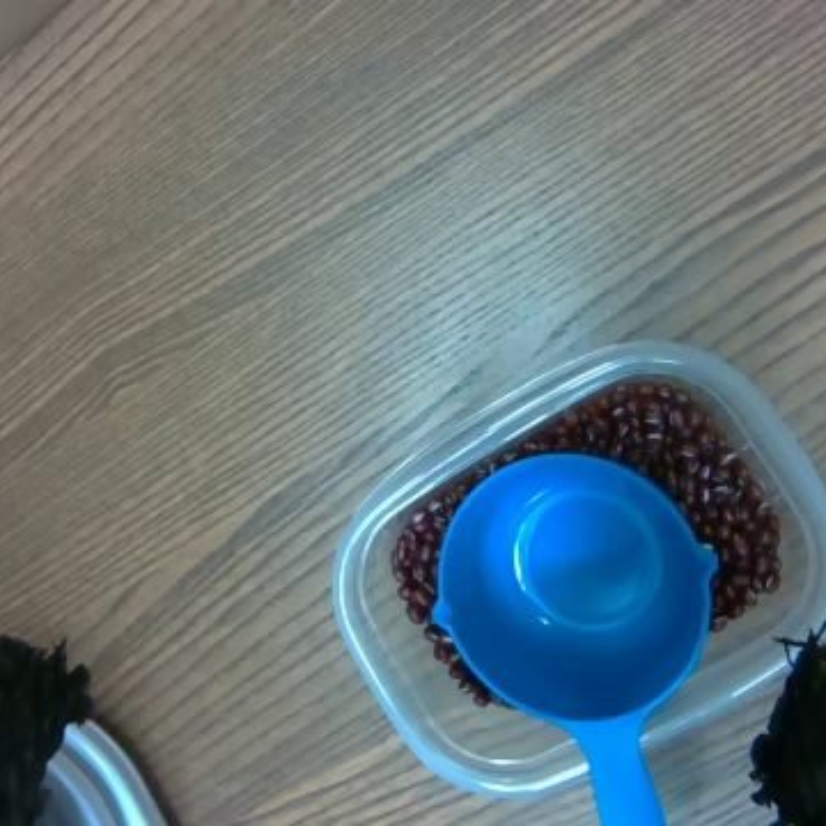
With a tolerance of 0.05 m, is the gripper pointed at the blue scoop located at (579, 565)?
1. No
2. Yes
1
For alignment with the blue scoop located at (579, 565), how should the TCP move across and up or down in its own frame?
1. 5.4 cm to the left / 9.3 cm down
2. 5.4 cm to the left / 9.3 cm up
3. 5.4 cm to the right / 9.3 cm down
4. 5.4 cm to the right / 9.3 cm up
3
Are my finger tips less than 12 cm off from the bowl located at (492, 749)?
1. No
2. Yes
1
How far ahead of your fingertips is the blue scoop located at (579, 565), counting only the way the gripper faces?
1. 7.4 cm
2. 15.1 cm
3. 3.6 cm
2
